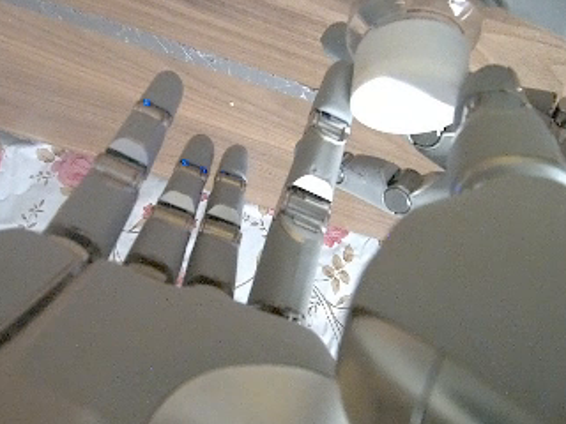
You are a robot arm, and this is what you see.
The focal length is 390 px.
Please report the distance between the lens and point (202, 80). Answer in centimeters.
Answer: 33.5 cm
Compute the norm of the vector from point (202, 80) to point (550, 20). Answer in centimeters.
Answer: 26.8 cm
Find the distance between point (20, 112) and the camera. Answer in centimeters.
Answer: 42.2 cm
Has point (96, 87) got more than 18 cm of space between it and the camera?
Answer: yep
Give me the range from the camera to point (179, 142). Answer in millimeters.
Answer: 438 mm
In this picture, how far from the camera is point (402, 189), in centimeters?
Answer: 17.8 cm
